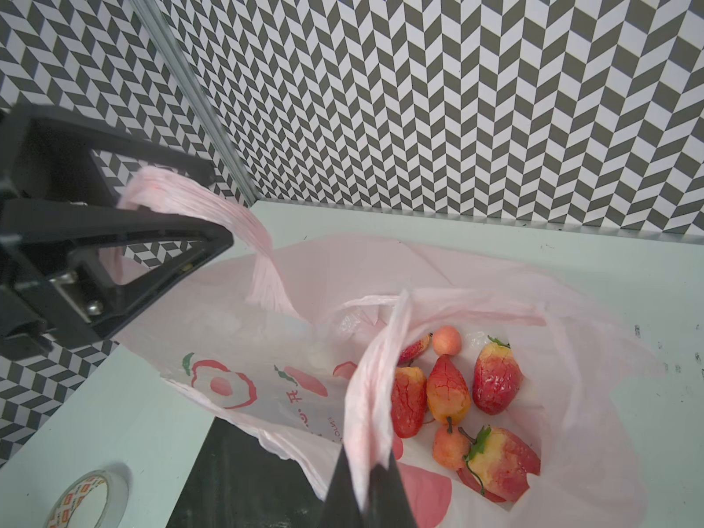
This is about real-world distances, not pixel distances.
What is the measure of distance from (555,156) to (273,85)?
474 mm

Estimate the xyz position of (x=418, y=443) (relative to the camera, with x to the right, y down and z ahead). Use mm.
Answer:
(68, 176, 311)

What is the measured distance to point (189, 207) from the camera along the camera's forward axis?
0.16 m

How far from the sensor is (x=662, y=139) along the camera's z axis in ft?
1.20

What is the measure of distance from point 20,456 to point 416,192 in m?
0.78

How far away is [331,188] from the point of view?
660 millimetres

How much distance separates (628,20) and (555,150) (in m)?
0.14

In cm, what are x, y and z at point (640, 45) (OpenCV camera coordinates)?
(29.8, -21.3, 32.2)

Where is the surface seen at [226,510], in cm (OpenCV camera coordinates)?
(-14.3, 26.1, 32.5)

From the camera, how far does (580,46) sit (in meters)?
0.34

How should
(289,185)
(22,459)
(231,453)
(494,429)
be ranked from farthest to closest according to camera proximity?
1. (289,185)
2. (22,459)
3. (231,453)
4. (494,429)

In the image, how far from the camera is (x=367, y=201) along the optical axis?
639 millimetres

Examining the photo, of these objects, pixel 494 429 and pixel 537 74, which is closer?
pixel 494 429

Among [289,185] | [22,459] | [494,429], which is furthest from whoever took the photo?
[289,185]

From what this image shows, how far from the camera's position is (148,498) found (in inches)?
14.03

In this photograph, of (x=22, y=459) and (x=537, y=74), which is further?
(x=22, y=459)

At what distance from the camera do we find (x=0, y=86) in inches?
15.84

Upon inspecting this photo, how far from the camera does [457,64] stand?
0.40m

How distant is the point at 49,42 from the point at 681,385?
3.023ft

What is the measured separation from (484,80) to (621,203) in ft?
0.82

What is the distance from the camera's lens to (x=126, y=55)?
0.51 m

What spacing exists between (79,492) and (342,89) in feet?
2.18
